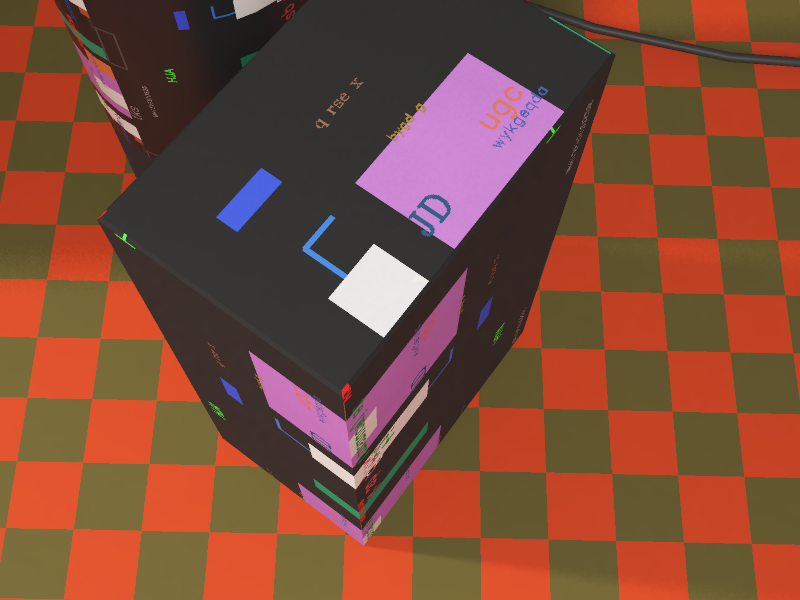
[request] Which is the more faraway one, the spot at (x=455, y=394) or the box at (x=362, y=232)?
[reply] The spot at (x=455, y=394).
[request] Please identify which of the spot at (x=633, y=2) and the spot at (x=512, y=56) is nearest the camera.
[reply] The spot at (x=512, y=56).
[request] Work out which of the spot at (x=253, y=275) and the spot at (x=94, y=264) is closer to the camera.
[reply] The spot at (x=253, y=275).
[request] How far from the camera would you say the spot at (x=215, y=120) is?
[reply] 0.209 metres.
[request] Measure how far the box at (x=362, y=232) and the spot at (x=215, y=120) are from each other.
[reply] 0.039 metres.
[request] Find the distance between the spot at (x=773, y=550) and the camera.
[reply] 0.339 metres.
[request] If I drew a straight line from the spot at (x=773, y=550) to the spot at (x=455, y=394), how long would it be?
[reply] 0.122 metres.
